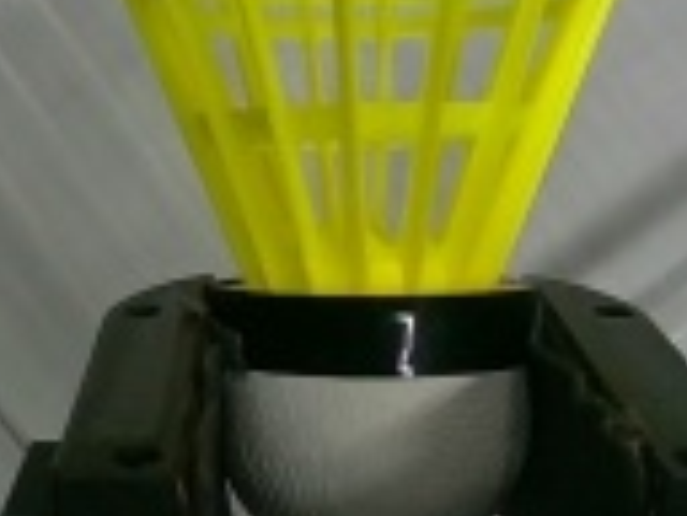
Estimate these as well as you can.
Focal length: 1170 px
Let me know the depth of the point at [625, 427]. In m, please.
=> About 0.081 metres.
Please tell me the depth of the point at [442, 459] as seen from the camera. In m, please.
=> About 0.091 metres.
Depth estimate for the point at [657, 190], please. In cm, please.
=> About 19.3 centimetres.
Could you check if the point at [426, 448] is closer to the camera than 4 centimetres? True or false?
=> False.
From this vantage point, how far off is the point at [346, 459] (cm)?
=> About 9.0 centimetres.
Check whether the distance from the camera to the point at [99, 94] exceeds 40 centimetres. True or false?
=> False.
